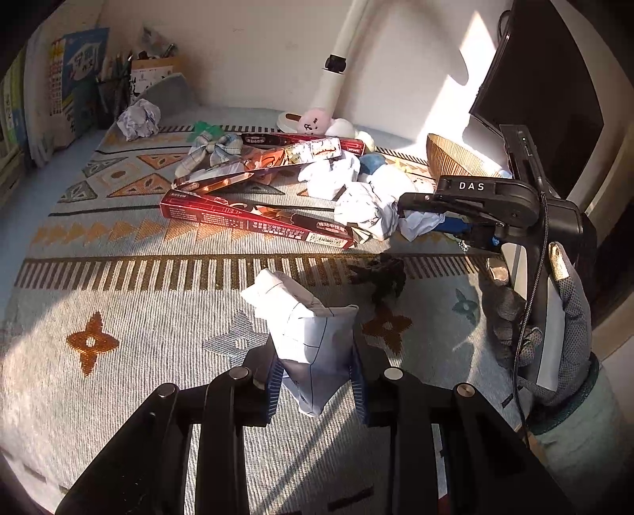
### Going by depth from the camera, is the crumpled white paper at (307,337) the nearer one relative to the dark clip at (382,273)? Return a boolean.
True

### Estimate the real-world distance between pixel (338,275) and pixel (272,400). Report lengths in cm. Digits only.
12.0

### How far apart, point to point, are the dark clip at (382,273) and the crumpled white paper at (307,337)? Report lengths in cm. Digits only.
12.2

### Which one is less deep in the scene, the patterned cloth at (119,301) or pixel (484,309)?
patterned cloth at (119,301)

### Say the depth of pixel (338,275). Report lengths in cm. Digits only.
18.2

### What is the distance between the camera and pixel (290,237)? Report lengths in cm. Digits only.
19.4

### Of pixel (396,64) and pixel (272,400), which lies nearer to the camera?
pixel (272,400)

